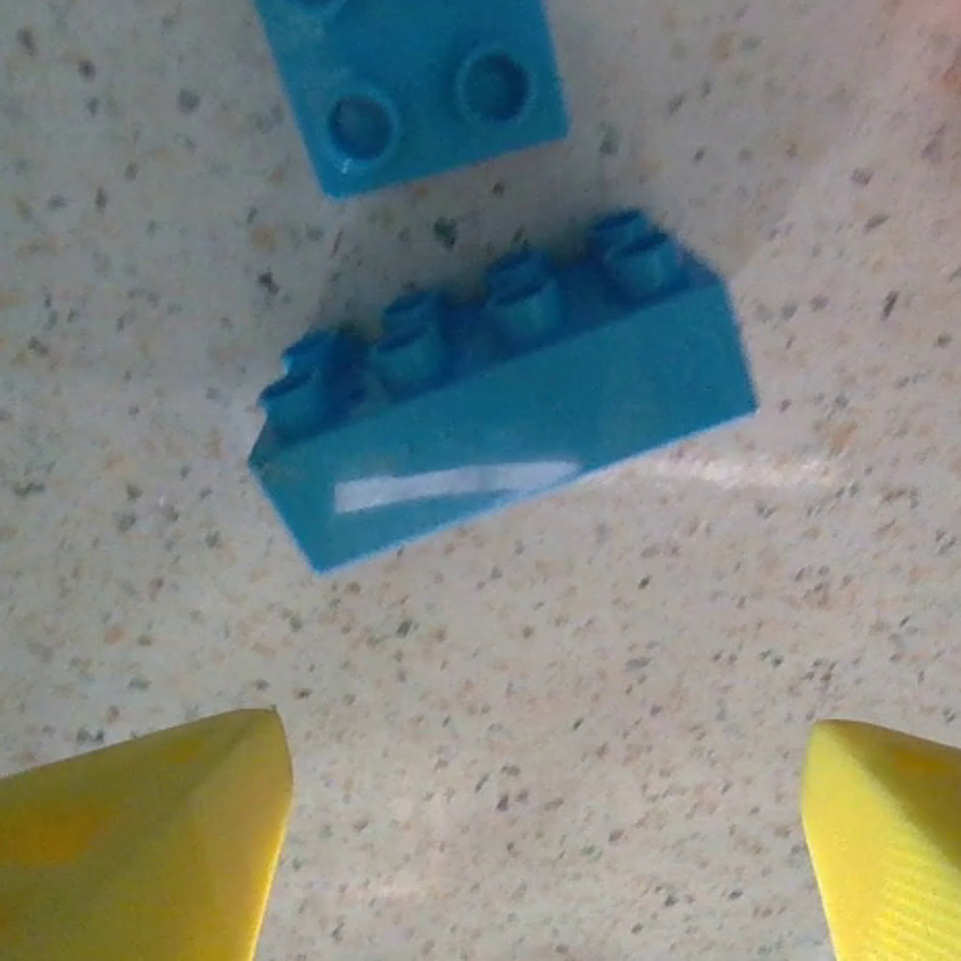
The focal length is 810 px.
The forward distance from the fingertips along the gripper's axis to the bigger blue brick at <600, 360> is 1in.
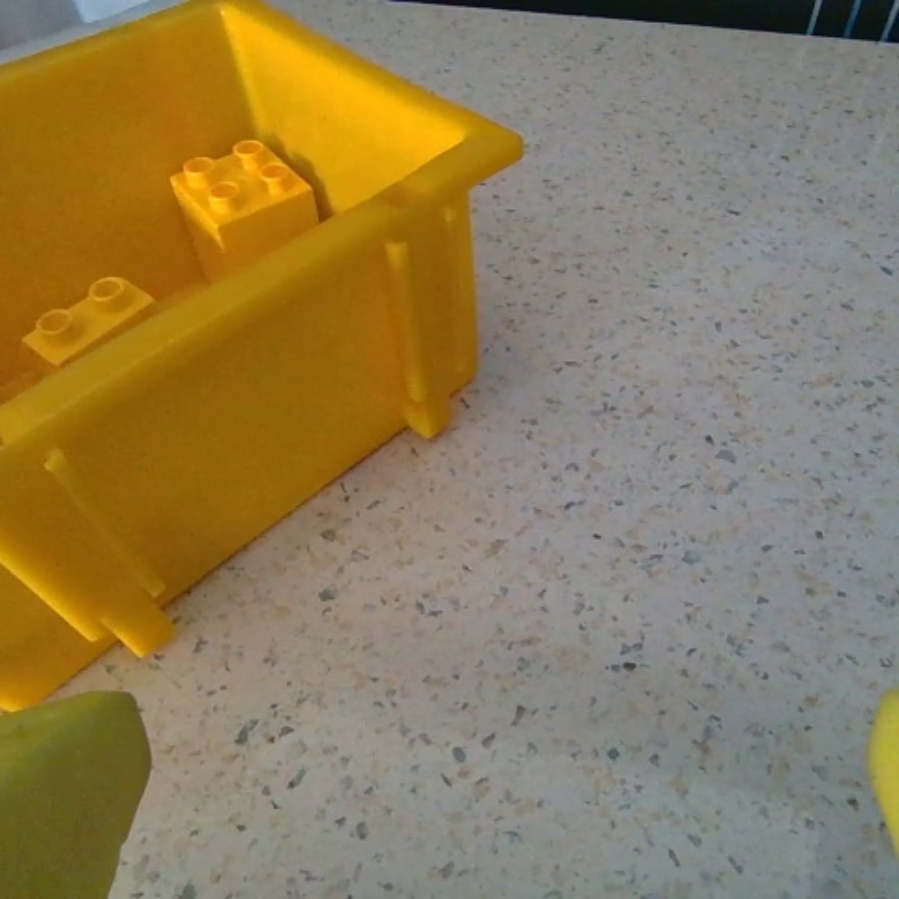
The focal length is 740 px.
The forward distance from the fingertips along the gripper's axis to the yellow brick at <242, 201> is 6in.
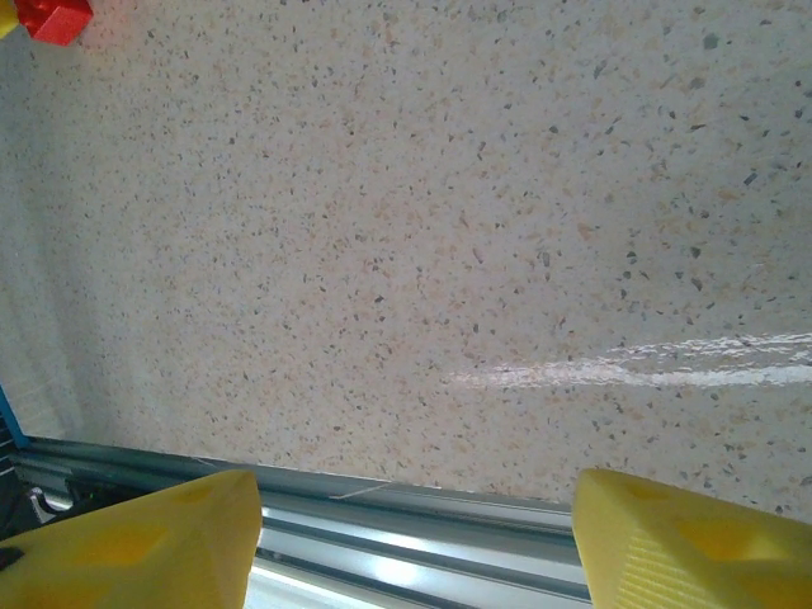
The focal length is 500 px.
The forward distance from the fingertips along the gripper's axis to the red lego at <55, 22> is 10in.
